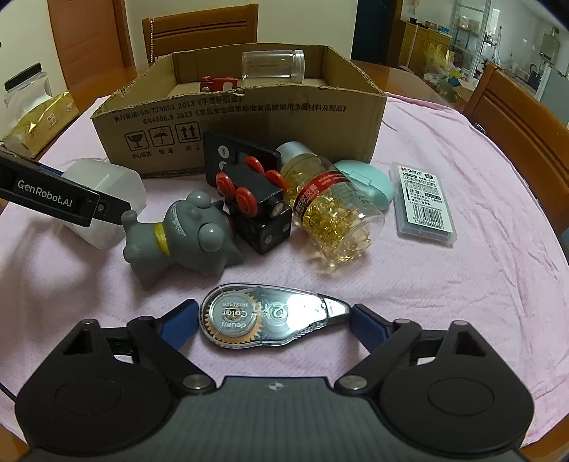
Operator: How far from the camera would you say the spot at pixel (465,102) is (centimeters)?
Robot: The spot at pixel (465,102) appears at a camera distance of 207.4 centimeters.
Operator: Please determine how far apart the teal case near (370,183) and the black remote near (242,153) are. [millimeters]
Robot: distance from the teal case near (370,183) to the black remote near (242,153) is roughly 101 millimeters
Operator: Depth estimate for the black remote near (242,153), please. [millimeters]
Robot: Along the camera's viewing axis, the black remote near (242,153) is 180 millimeters out.
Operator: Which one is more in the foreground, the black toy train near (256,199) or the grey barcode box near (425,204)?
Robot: Looking at the black toy train near (256,199) and the grey barcode box near (425,204), the camera sits closer to the black toy train.
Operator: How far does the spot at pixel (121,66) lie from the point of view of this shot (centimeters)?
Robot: From where the picture was taken, the spot at pixel (121,66) is about 151.1 centimeters away.
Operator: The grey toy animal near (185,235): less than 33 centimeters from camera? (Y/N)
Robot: Y
